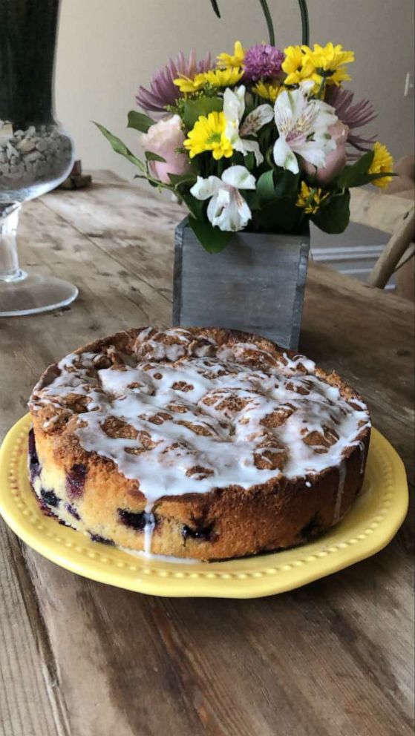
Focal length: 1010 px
1. How far is the galvanized metal planter box located at (241, 283) away from the purple flower located at (165, 82) (cm)?
About 20.3 cm
2. Estimate depth: the pink rose located at (165, 148). [cm]
About 91.2 cm
3. Tell me how far into the scene the white lily flower located at (302, 129) sits, measured from the camera. [cm]
About 86.3 cm
4. Tell me how far into the scene the purple flower located at (165, 82) sits, measured from the camera. [cm]
About 95.3 cm
5. How much greater is the camera distance to the spot at pixel (51, 339) than to the spot at pixel (392, 515) (cm)?
About 32.2 cm
6. what depth is the galvanized metal planter box located at (241, 283) at
[cm]
About 96.4 cm
7. So how far away from us is the spot at pixel (280, 576) in this picture (cm)?
About 64.7 cm
8. Give the 3D distance separating the white lily flower located at (302, 129) and the pink rose located at (165, 148). [cm]
About 12.9 cm
